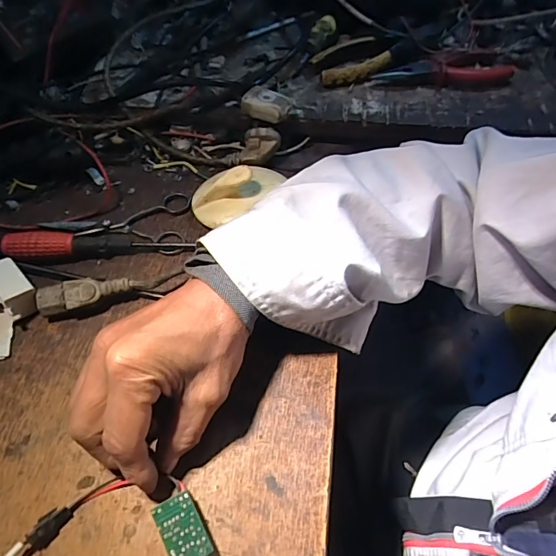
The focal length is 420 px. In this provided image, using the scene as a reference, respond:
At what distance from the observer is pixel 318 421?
11.52 inches

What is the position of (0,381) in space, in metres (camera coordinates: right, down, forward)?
(-0.197, 0.073, 0.301)

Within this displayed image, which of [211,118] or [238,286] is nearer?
[238,286]

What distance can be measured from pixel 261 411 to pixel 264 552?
83 millimetres

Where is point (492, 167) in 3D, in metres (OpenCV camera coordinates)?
(0.163, -0.084, 0.322)

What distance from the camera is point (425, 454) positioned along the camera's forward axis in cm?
50.2

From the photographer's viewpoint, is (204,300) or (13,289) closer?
(204,300)

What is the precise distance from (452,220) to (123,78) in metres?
0.37

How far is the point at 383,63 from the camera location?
1.484ft

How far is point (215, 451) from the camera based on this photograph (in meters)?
0.28

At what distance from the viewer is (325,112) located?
1.416 ft

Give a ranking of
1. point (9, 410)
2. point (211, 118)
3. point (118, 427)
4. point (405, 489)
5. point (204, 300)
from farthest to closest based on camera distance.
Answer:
point (405, 489) → point (211, 118) → point (9, 410) → point (204, 300) → point (118, 427)

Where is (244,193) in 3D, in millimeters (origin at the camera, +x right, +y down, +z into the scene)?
(-31, -76, 383)

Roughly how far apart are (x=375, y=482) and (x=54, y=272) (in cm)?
41.2

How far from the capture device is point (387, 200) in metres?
0.33

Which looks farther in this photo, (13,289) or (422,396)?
(422,396)

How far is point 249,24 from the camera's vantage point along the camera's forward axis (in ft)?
1.70

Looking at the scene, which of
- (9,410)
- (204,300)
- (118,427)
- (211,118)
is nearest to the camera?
(118,427)

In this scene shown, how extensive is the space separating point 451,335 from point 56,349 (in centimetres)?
110.1

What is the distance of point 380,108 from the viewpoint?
0.43m

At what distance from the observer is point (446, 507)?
401mm

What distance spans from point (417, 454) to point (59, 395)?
400 millimetres

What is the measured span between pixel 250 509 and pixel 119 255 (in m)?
0.23
